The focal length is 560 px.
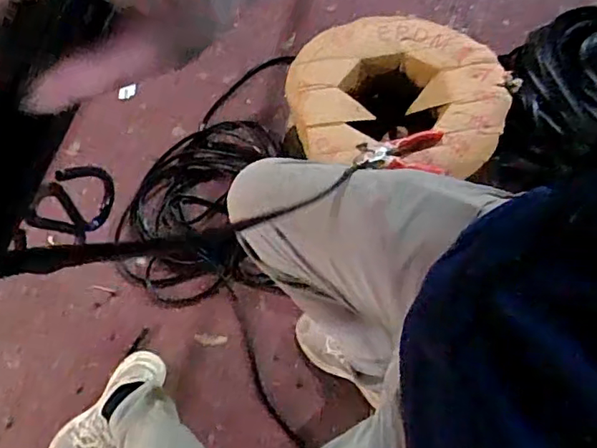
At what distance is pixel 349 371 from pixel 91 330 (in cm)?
53.9

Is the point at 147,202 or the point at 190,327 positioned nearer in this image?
the point at 190,327

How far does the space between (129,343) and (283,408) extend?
1.112 feet

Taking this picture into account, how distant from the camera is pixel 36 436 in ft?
3.672

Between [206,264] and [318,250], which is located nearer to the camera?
[318,250]

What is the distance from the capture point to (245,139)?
1368 mm

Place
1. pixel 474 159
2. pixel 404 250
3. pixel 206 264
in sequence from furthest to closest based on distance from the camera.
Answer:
pixel 206 264 → pixel 474 159 → pixel 404 250

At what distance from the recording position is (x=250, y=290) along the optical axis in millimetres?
1209

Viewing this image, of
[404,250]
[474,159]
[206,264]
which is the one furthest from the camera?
[206,264]

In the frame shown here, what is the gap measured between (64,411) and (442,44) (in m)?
1.109

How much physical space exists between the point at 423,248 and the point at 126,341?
73.4cm

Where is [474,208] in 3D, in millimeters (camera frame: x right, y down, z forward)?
(199, -17, 636)

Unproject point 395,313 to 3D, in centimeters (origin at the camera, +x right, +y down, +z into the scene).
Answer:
(11.5, 10.6, 66.6)

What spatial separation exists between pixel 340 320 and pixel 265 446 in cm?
40.0

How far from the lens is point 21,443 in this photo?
1116 mm

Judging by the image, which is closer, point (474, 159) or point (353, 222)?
point (353, 222)

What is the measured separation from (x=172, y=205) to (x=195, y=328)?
12.06 inches

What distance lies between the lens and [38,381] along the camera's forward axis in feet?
3.773

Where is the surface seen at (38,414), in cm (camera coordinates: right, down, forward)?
(-52.6, 38.4, 113.6)

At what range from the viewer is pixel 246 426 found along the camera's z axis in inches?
44.04

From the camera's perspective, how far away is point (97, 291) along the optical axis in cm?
120.5

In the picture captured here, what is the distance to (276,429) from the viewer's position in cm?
111.3

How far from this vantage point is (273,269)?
806mm
